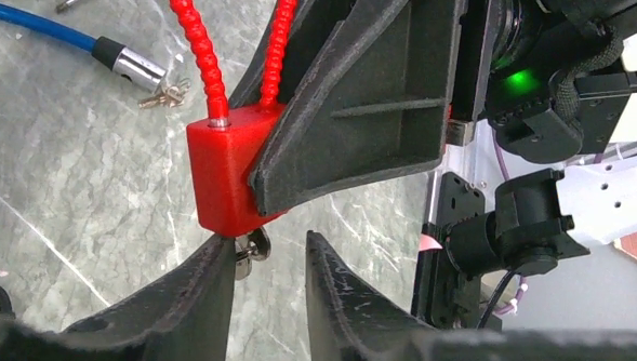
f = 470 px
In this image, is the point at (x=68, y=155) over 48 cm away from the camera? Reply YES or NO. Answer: NO
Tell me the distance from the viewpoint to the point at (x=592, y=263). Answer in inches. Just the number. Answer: 28.4
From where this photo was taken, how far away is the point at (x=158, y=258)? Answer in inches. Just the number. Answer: 14.1
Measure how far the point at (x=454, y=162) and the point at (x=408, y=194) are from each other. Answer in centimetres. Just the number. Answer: 10.7
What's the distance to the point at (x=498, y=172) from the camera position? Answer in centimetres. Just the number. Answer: 66.9
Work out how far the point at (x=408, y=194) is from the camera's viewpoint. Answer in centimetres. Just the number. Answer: 55.1
